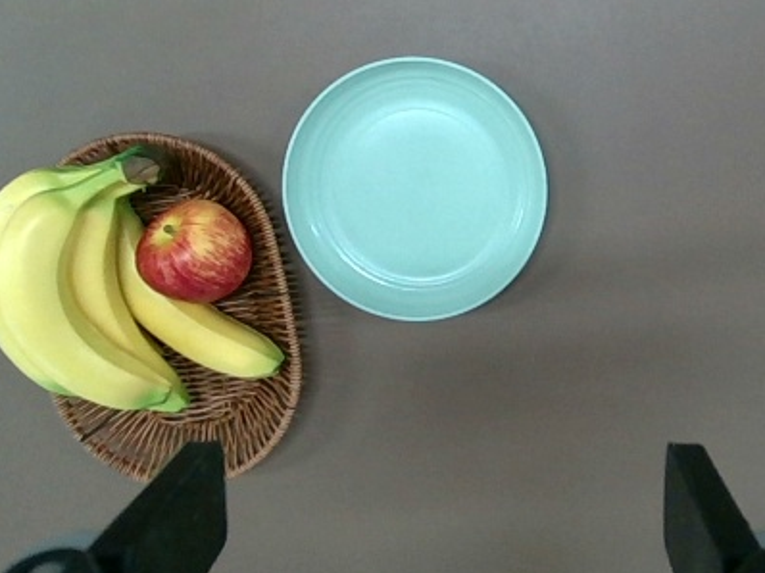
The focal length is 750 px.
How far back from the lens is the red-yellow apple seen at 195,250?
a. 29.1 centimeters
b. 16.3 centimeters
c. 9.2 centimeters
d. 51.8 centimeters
d. 51.8 centimeters
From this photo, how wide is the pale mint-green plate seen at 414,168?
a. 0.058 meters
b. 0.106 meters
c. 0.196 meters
c. 0.196 meters
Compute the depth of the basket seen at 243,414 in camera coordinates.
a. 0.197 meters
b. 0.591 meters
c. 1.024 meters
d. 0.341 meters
b. 0.591 meters
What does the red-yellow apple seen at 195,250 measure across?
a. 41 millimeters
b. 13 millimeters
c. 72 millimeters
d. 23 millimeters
c. 72 millimeters
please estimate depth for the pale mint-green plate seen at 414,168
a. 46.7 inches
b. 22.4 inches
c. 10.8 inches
b. 22.4 inches
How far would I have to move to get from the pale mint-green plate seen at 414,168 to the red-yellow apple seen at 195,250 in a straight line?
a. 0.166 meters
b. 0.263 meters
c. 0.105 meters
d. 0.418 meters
a. 0.166 meters
